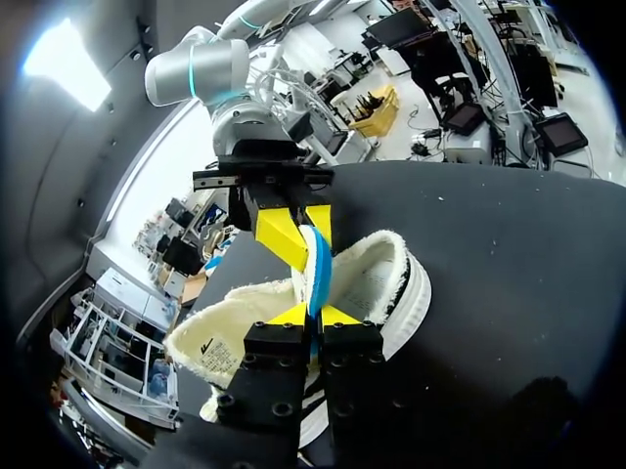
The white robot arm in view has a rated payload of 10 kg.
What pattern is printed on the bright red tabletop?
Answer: The tabletop is plain and dark, not red.
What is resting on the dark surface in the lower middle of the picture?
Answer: It is a pale cream and white shoe.
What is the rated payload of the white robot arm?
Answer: 10 kg
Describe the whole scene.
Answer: Two robot grippers with yellow fingertips meet over a pale shoe on a dark table, with a blue and white piece held between them. A white robot arm reaches in from above. Behind it is a cluttered lab-like room with screens, equipment and a bright ceiling light.
Does the camera see the point at (320, 265) at a greater distance than pixel (295, 138)?
Answer: nope
Give the 3D distance separating pixel (337, 237) and pixel (208, 265). Round it. Write numbers in words.
Answer: one hundred thirty-seven centimetres
